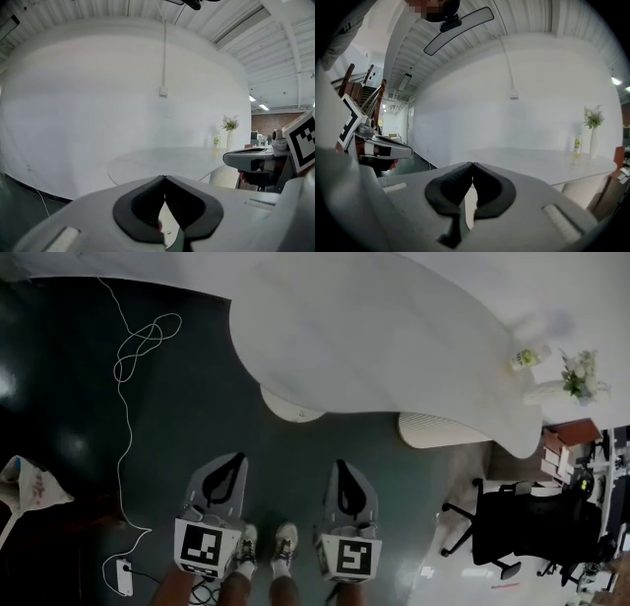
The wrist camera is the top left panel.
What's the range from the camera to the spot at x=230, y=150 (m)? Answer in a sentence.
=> That's 0.756 meters.
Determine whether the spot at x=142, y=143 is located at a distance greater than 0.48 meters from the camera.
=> yes
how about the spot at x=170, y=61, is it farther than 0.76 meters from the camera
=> yes
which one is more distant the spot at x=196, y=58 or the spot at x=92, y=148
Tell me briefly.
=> The spot at x=196, y=58, I'd say.
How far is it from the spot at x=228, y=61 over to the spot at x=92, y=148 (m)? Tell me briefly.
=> Somewhere around 2.477 meters.
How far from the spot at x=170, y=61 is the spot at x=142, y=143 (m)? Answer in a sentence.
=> I get 0.995 meters.
